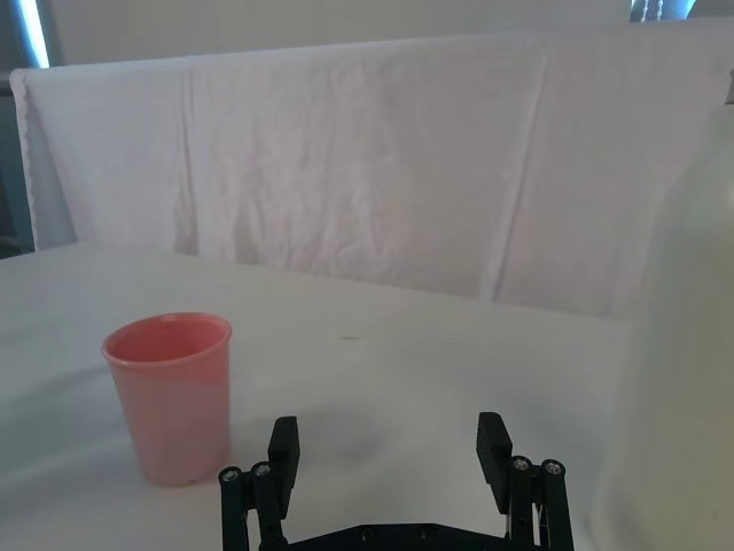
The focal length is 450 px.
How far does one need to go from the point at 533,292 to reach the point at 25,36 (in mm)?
1421

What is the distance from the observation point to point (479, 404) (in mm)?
339

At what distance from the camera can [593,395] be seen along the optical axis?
35.3 centimetres

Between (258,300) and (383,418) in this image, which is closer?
(383,418)

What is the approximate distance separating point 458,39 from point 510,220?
0.228 meters

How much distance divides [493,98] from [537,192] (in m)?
0.123

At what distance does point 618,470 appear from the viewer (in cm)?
20.2

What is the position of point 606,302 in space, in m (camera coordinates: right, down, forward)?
(0.285, 0.024, 0.545)

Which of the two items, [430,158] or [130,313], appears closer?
[130,313]

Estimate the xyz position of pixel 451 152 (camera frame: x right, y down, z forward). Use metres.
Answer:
(0.102, -0.166, 0.575)

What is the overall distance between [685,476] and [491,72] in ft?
1.583

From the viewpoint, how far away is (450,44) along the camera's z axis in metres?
0.542

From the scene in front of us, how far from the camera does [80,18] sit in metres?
1.127

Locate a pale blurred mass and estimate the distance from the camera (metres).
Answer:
(678,379), 0.167 metres

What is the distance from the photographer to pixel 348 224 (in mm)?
668

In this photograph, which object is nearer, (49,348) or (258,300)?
(49,348)

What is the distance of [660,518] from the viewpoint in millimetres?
179

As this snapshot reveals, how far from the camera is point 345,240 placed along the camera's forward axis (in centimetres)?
67.8
